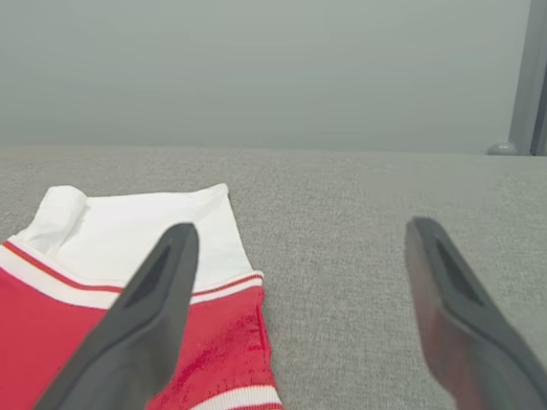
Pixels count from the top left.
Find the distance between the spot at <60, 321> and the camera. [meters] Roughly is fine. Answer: Around 0.26 m.
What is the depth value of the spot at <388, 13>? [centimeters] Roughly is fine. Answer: Around 64 cm.
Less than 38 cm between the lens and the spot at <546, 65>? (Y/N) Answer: N
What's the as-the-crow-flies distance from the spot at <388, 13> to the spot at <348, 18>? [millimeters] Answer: They're about 50 mm apart.
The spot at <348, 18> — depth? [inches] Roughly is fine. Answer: Its depth is about 25 in.
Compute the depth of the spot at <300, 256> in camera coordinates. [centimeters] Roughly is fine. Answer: Maybe 30 cm.
